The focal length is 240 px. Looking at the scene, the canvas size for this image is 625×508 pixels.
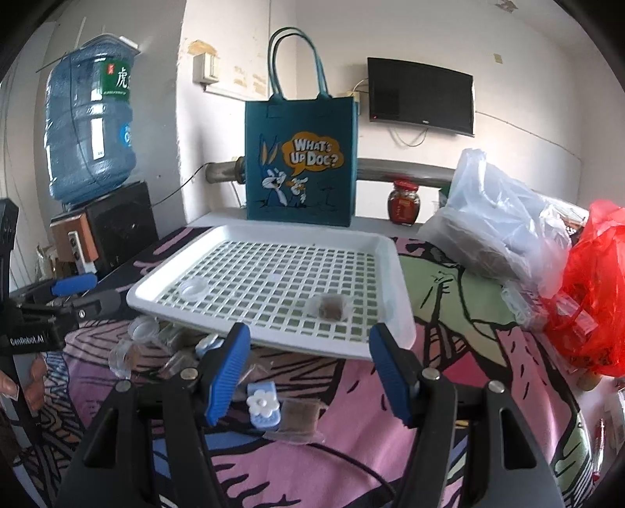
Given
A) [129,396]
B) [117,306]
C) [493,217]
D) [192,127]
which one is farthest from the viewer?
[192,127]

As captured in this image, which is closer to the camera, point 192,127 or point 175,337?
point 175,337

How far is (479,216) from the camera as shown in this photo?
347 mm

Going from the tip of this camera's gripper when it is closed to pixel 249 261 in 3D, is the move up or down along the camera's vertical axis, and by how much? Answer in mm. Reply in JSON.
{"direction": "up", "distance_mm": 40}

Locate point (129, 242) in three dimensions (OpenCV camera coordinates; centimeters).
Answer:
(-43.2, -5.1, 45.3)

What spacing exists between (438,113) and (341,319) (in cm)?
157.6

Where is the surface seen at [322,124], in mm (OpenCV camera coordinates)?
(27, -302, 455)

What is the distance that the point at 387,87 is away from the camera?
1.142 metres

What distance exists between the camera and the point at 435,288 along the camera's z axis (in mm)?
299

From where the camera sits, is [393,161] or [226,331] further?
[393,161]

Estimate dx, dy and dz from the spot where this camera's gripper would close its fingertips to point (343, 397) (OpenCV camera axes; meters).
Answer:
(0.026, 0.070, 0.041)

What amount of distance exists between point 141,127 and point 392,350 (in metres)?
0.736

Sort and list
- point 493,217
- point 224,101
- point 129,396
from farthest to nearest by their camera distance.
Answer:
point 224,101
point 493,217
point 129,396

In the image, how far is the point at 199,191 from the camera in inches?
24.02

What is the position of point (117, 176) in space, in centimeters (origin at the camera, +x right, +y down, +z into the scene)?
(-44.4, -20.1, 39.3)

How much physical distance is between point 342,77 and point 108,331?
5.612ft

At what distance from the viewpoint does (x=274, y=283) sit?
0.979 ft

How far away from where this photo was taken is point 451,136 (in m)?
1.249

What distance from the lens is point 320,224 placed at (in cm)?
54.0

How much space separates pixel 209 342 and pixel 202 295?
4.09 inches

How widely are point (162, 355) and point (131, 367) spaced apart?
0.038 meters

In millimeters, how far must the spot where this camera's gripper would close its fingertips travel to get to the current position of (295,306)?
129

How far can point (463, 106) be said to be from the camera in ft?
3.502

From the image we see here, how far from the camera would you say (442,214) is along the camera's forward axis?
15.92 inches

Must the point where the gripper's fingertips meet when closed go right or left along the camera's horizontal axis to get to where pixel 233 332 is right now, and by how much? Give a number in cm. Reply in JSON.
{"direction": "left", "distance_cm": 3.7}

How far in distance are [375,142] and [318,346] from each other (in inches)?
61.65

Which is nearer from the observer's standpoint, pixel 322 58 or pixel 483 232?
pixel 483 232
